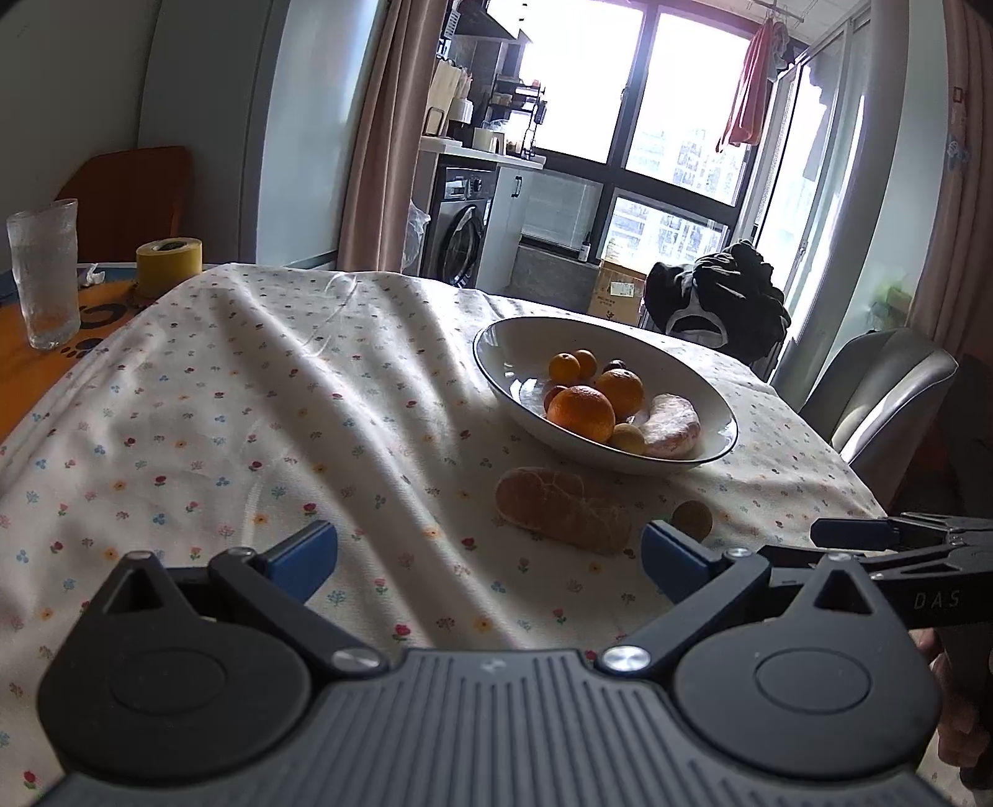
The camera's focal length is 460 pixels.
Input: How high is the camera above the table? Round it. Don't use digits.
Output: seventeen centimetres
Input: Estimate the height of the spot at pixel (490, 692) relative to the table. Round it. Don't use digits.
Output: eleven centimetres
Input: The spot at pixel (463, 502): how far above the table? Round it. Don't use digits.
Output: zero centimetres
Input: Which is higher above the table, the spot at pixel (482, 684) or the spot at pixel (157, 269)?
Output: the spot at pixel (482, 684)
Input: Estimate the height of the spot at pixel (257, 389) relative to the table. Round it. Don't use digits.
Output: zero centimetres
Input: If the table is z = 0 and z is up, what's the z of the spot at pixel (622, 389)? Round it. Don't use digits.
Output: three centimetres
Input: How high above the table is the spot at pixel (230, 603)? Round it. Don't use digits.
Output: nine centimetres
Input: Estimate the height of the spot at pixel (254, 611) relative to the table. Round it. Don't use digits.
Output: ten centimetres
